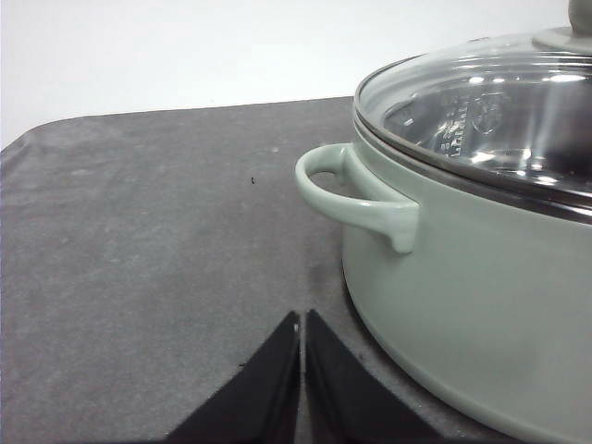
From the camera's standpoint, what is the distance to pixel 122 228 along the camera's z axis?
1.313 ft

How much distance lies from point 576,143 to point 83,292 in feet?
1.304

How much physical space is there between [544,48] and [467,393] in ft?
0.849

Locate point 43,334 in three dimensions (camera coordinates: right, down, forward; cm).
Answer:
(-18.3, 7.8, 29.1)

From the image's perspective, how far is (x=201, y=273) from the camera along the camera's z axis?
13.35 inches

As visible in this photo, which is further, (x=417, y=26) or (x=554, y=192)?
(x=417, y=26)

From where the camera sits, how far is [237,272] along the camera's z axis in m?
0.338

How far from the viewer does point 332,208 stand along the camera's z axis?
0.179 meters

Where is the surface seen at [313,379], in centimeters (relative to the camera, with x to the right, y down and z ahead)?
(0.1, 3.8, 10.1)

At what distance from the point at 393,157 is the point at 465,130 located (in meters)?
0.170

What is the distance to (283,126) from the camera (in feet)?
2.045

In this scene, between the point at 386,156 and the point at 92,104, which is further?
the point at 92,104

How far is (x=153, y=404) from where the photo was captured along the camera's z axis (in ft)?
0.794

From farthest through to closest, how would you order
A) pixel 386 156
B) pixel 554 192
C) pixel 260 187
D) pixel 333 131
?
pixel 333 131 → pixel 260 187 → pixel 386 156 → pixel 554 192

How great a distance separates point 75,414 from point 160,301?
0.307ft

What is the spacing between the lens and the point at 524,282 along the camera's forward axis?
0.152m

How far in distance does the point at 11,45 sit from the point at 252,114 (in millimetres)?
365

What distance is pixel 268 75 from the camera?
0.693m

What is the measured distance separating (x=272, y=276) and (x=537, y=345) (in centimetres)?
20.7

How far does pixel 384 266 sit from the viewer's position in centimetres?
20.8

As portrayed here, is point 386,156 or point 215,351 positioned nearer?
point 386,156

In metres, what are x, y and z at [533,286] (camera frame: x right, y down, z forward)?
(0.080, 0.023, 0.151)

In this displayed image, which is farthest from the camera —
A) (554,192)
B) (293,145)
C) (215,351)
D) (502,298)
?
(293,145)
